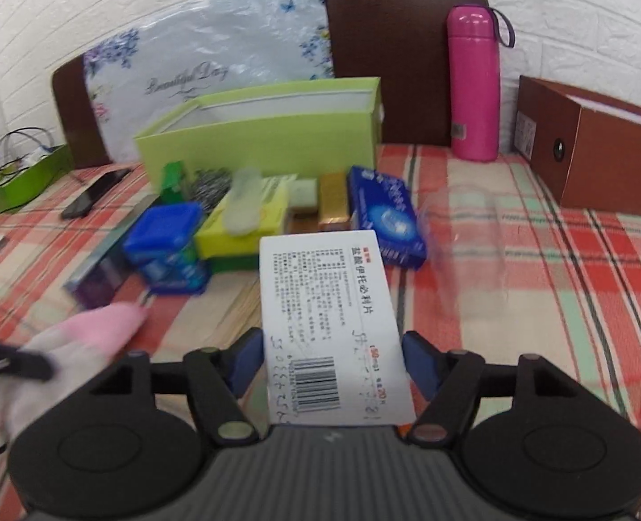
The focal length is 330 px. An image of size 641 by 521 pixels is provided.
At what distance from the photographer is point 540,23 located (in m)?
0.291

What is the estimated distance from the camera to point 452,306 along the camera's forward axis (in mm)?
215

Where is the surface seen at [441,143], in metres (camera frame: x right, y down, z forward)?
(0.171, -0.166, 0.430)

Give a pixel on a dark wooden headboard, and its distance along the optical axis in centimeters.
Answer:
(403, 32), 34.7 centimeters

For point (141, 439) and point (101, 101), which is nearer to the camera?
point (141, 439)

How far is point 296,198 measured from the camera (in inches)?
10.35

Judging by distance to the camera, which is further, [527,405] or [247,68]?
[247,68]

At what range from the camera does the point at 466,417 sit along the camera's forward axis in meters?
0.062

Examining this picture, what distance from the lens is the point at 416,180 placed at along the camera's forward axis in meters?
0.344

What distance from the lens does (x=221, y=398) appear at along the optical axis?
0.226 ft

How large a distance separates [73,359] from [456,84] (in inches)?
18.44

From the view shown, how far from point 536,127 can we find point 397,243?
0.262m

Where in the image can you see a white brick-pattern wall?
[599, 19]

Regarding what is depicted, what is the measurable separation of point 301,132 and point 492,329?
238 mm

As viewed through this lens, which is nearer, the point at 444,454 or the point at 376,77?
the point at 444,454

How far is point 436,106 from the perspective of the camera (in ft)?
1.309

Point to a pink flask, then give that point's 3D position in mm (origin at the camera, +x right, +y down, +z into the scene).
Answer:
[473, 86], at (178, -204, 321)

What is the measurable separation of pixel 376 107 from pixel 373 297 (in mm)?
266

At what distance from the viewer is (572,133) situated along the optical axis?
0.767 ft

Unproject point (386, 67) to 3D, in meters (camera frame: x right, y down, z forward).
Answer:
(0.086, -0.257, 0.382)

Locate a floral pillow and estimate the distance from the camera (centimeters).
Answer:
[206, 55], 41.6 centimeters
